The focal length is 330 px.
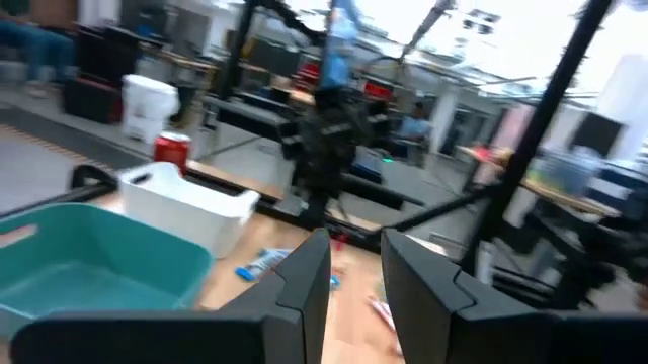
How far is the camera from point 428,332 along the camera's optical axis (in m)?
0.07

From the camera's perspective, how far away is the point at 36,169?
86.67 inches

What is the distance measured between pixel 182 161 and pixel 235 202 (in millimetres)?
138

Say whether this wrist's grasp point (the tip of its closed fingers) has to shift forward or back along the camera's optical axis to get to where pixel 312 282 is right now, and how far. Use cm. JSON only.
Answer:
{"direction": "back", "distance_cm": 4.1}

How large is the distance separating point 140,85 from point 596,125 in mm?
4017

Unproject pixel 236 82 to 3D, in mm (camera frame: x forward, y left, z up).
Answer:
(1102, 305, 346)

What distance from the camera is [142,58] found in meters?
3.69

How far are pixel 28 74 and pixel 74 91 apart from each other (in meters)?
0.65

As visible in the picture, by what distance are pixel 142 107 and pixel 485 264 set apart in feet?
11.51

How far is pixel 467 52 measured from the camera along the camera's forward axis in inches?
142.17

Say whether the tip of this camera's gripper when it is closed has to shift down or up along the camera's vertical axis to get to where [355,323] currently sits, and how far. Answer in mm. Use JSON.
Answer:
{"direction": "down", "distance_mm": 182}

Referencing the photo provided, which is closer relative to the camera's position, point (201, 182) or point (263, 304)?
point (263, 304)

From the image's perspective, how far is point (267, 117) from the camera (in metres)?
1.07

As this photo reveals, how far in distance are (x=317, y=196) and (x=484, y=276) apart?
0.38 metres

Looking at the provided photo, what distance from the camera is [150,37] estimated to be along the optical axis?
3.78 metres

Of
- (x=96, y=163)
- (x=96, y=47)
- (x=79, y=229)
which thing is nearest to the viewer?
(x=79, y=229)

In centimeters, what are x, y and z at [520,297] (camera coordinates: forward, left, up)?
(71.2, -42.5, -24.8)

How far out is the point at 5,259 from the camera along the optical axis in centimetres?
32.9

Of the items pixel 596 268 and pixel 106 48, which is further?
pixel 106 48

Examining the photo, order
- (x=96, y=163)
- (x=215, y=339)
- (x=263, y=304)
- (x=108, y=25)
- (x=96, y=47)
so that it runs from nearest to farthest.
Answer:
(x=215, y=339) < (x=263, y=304) < (x=96, y=163) < (x=96, y=47) < (x=108, y=25)

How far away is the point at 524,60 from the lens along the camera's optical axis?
140.51 inches

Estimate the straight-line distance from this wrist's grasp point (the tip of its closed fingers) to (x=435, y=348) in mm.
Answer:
47

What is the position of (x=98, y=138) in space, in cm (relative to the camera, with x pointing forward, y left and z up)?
(308.4, 216.6, 44.6)

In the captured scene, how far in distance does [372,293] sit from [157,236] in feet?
1.15

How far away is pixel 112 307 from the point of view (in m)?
0.36

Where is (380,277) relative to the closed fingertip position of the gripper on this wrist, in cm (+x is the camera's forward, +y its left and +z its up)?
(51.5, -9.1, -15.8)

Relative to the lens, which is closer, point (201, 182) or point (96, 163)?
point (201, 182)
